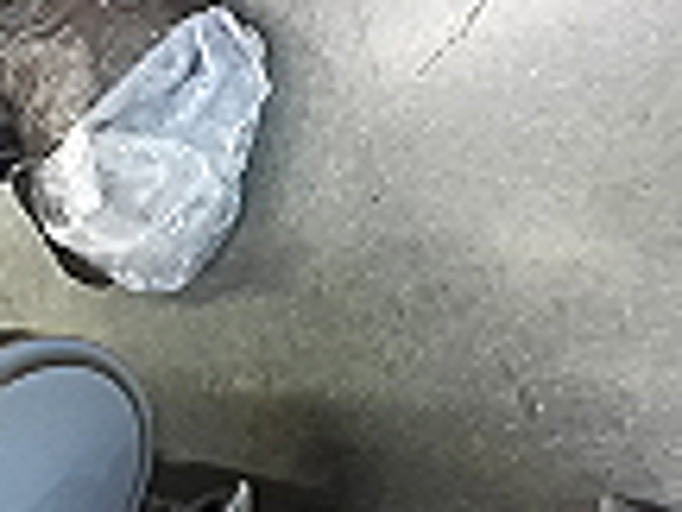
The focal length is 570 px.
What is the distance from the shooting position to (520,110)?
0.394m

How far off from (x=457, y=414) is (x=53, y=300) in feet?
1.961

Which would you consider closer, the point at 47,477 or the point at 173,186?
the point at 47,477

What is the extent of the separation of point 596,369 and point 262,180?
1.067 feet

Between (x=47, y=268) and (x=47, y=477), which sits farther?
(x=47, y=268)

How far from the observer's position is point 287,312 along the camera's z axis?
0.537 meters

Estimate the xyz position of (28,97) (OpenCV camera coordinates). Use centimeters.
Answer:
(-24.7, -12.5, 45.1)

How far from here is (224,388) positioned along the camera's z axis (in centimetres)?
59.9

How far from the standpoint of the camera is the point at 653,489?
368 mm

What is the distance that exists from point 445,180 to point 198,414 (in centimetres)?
38.2

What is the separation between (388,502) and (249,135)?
0.338 meters

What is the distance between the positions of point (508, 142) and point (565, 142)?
0.127 feet

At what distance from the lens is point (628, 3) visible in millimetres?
350

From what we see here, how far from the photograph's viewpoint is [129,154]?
463 mm

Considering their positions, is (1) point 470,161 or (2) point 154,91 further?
(2) point 154,91

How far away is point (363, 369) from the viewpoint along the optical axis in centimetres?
49.3

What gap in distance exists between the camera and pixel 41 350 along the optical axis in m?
0.302

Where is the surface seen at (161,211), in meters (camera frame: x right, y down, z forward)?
(-0.153, -0.038, 0.486)

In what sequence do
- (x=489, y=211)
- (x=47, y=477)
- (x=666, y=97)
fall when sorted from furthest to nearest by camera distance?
1. (x=489, y=211)
2. (x=666, y=97)
3. (x=47, y=477)

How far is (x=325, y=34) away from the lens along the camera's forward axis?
479mm

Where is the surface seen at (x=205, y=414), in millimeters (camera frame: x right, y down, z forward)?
(-146, 171, 621)

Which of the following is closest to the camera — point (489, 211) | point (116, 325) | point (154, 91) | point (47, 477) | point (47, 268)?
point (47, 477)

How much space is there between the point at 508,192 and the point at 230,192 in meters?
0.243
